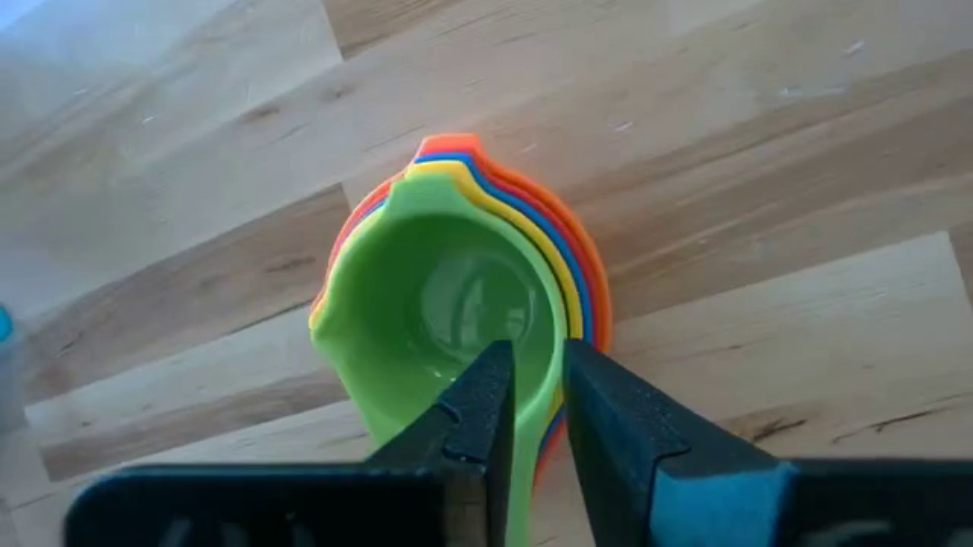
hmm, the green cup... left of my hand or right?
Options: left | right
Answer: left
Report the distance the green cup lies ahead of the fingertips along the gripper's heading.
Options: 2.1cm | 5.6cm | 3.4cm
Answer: 5.6cm
